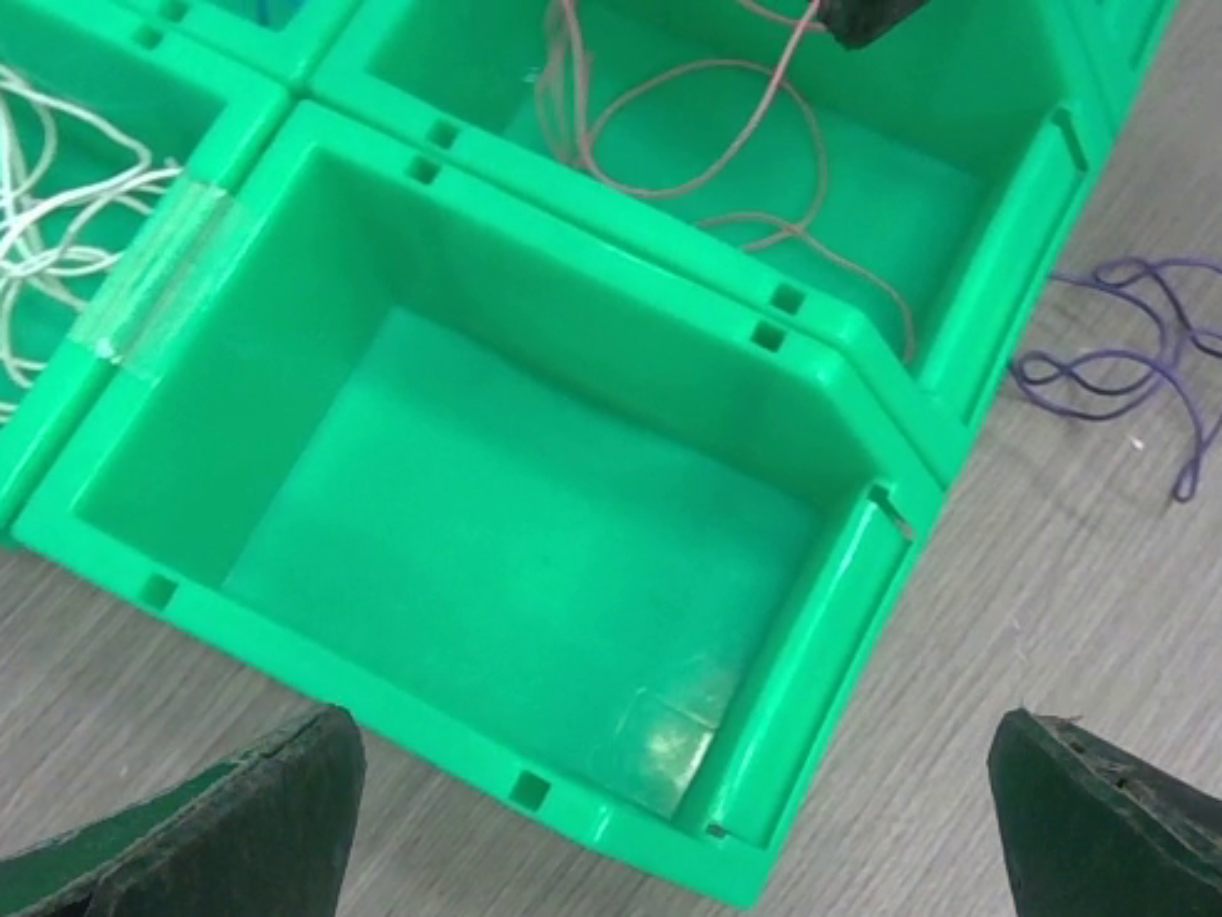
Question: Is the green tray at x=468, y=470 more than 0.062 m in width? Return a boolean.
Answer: True

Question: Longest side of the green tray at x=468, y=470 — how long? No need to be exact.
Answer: 18 cm.

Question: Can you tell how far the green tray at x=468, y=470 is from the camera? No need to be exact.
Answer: 31 cm.

